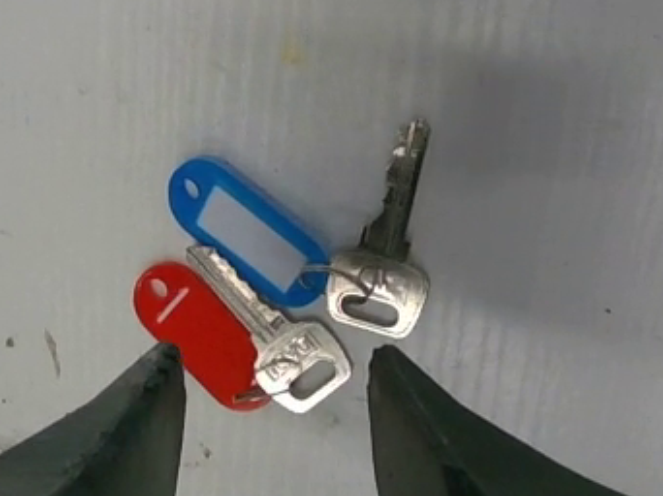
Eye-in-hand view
On screen, relative to the red tag, is the blue-tagged key up or down? -> up
to avoid bumping into the red tag, should the gripper go left or right? -> right
Does the hand show up to the right of the blue-tagged key in the frame? Write 1 for yes and 0 for no. -> 1
